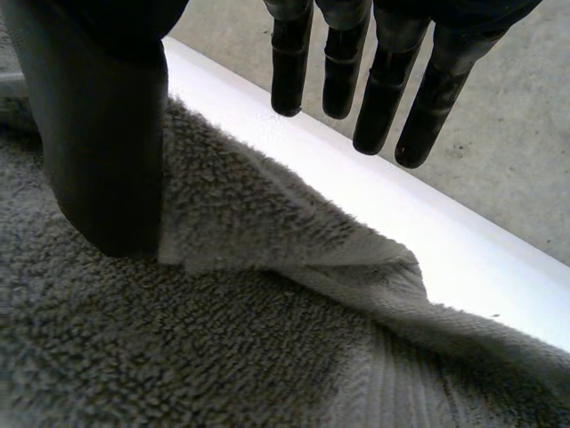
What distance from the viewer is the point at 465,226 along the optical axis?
0.509 m

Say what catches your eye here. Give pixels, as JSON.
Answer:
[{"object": "towel", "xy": [223, 339]}]

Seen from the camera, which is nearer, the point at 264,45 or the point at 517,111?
the point at 517,111

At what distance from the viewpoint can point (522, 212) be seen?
54.5 cm

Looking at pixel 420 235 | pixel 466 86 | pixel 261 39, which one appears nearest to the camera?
pixel 420 235

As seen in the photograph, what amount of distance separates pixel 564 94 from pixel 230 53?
583 millimetres

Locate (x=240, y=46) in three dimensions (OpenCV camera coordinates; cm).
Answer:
(-8.4, -33.5, 71.4)

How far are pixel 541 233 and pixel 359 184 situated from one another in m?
0.306

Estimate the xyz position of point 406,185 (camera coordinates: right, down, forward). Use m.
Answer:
(0.198, -0.040, 0.557)

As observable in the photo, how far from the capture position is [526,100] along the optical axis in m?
0.514

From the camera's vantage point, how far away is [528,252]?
0.514 metres

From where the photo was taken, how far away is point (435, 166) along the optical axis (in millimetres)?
590

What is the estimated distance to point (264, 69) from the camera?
0.700 metres

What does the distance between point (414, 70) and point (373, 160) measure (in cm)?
15.9

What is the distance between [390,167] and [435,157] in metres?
0.076

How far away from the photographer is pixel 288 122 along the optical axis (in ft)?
1.929

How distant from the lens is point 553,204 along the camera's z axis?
52.4 cm

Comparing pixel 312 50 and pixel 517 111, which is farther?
pixel 312 50
